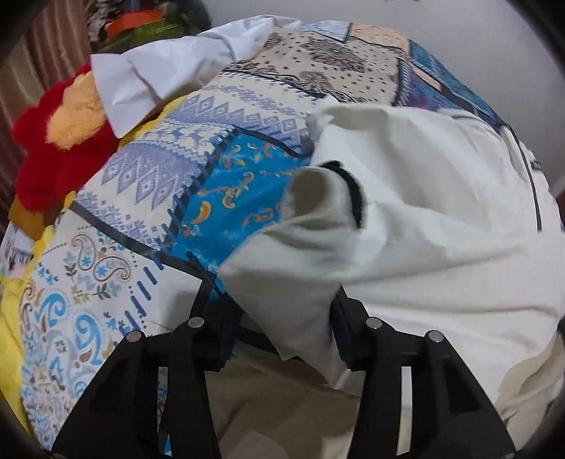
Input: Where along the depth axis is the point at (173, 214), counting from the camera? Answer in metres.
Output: 0.122 m
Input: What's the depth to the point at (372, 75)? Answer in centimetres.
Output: 24.2 cm
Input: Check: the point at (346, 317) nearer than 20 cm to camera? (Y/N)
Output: Y
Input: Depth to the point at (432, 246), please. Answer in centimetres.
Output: 9.4 cm
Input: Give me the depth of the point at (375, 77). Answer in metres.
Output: 0.241 m
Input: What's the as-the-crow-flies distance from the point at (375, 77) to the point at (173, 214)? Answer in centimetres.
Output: 31.7 cm
